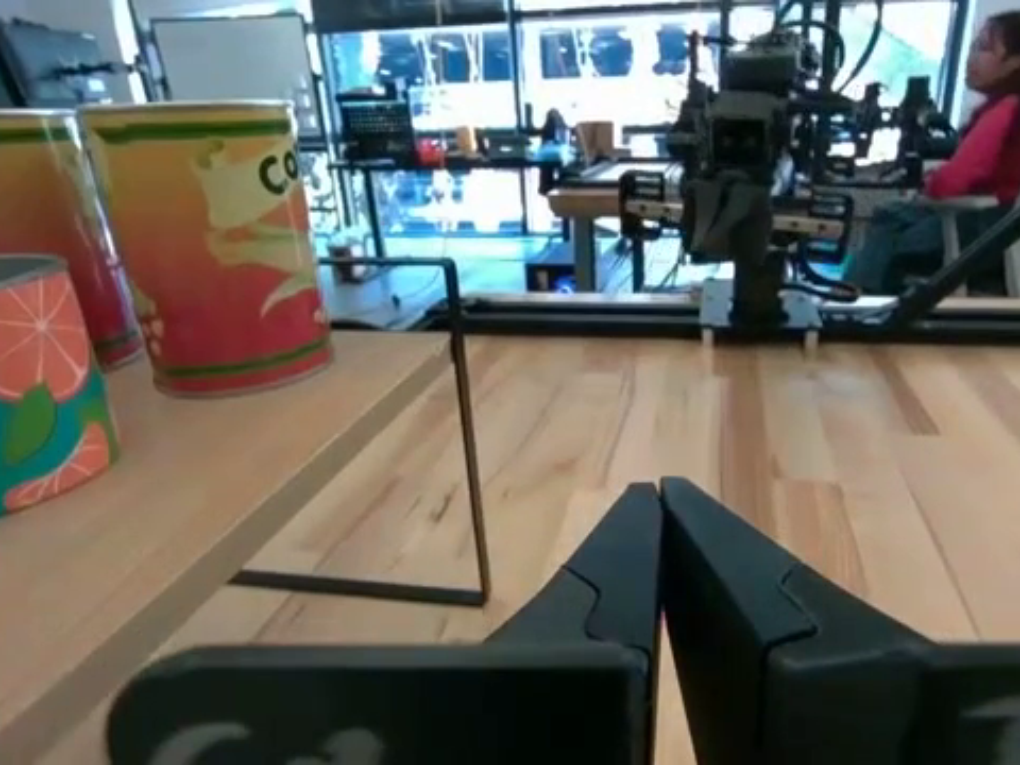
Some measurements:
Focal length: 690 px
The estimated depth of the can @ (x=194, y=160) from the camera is 22.0cm.
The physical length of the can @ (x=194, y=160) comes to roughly 9.7cm.
